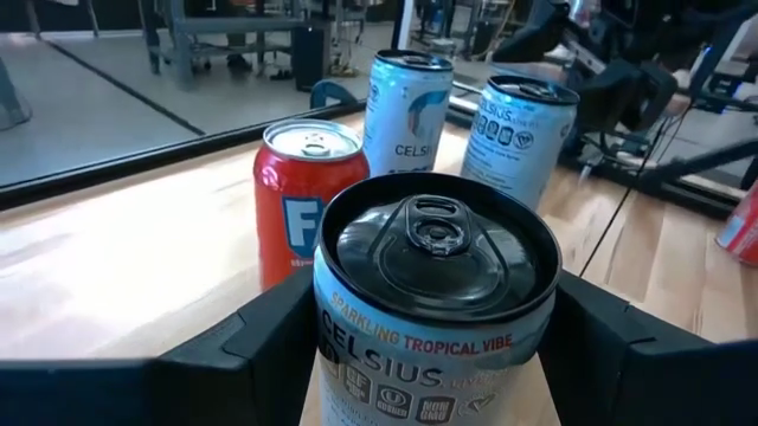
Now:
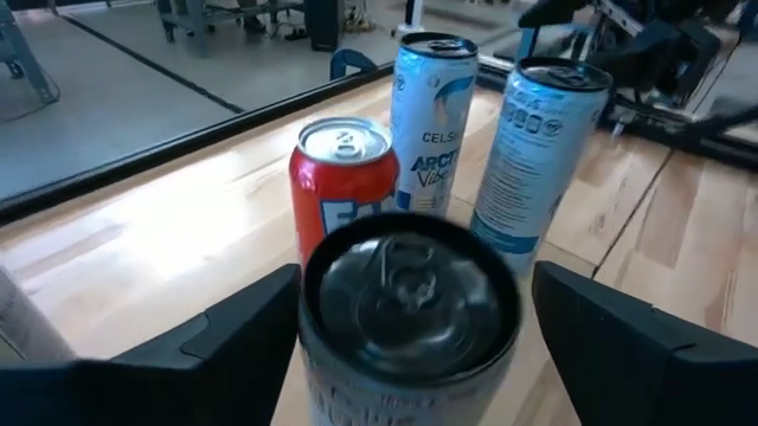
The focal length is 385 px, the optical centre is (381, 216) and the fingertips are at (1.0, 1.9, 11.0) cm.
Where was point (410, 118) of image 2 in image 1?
[383, 130]
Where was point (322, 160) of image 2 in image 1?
[288, 155]
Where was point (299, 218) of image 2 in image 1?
[260, 219]
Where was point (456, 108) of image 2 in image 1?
[429, 122]
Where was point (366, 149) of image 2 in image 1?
[335, 149]
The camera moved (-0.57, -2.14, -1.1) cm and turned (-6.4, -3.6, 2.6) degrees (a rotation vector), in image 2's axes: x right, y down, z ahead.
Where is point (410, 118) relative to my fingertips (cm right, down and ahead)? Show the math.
In image 1: (383, 130)
Lens distortion: small
Without the rotation = (383, 130) rotated by (6.4, 3.6, -2.6) degrees = (403, 83)
Shift in y = 83 − 118 = -35 px
Pixels from centre = 83 − 216 = -133 px
Depth = (focal length × move down − pixels from centre × move ahead) / shift = (385 × (-2.14) − (-133) × (-1.1)) / (-35) = (-823.9 − 146.3) / (-35) = -970.2 / (-35) = 27.7 cm
Right of the camera = (x − centre x) × depth / focal length = (410 − 381) × 27.7 / 385 = 2.1 cm
Down from the camera = (y − centre y) × depth / focal length = (118 − 216) × 27.7 / 385 = -7.1 cm
Offset = (right, down, depth) − fingertips = (2.1, -7.1, 27.7) − (1.0, 1.9, 11.0) = (1.1, -9.0, 16.7) cm
Would the fingertips close on that exact spot? no
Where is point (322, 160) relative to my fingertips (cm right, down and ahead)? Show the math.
In image 1: (288, 155)
Lens distortion: small
Without the rotation = (288, 155) rotated by (6.4, 3.6, -2.6) degrees = (308, 115)
Shift in y = 115 − 160 = -45 px
Pixels from centre = 115 − 216 = -101 px
Depth = (focal length × move down − pixels from centre × move ahead) / shift = (385 × (-2.14) − (-101) × (-1.1)) / (-45) = (-823.9 − 111.1) / (-45) = -935 / (-45) = 20.8 cm
Right of the camera = (x − centre x) × depth / focal length = (322 − 381) × 20.8 / 385 = -3.2 cm
Down from the camera = (y − centre y) × depth / focal length = (160 − 216) × 20.8 / 385 = -3.0 cm
Offset = (right, down, depth) − fingertips = (-3.2, -3.0, 20.8) − (1.0, 1.9, 11.0) = (-4.2, -4.9, 9.8) cm
Would the fingertips close on that exact spot? no
